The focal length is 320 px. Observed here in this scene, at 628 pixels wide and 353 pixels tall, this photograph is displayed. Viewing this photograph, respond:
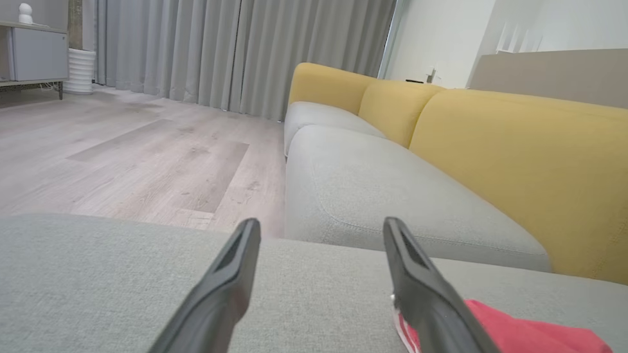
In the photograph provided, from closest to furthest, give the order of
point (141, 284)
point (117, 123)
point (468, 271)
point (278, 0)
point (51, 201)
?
1. point (141, 284)
2. point (468, 271)
3. point (51, 201)
4. point (117, 123)
5. point (278, 0)

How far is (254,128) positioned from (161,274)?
272.5 cm

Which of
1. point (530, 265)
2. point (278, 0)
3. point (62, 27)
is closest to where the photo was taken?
point (530, 265)

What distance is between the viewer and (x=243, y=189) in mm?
1494

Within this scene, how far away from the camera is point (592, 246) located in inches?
25.06

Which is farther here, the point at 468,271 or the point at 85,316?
the point at 468,271

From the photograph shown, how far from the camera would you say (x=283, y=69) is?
3466 mm

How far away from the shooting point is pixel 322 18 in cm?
336.1

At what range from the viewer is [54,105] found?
7.173ft

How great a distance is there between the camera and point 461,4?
2028 mm

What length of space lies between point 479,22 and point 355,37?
6.023 feet

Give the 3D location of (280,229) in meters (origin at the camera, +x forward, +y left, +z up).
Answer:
(1.189, 0.128, -0.205)

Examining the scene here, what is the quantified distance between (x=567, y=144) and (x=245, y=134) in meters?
2.206

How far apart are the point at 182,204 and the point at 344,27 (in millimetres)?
2880

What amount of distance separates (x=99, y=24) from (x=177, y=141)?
2.121 metres

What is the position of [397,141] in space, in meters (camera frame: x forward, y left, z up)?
(1.760, -0.463, 0.191)

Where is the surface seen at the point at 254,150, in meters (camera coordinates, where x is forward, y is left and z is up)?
(2.195, 0.413, 0.174)

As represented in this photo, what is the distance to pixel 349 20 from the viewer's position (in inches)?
133.50

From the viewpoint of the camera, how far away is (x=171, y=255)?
0.318m

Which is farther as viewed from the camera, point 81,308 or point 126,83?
point 126,83

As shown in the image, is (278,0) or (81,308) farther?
(278,0)

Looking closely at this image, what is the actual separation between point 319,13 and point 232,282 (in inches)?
144.90

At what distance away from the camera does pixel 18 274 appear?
25.1 centimetres
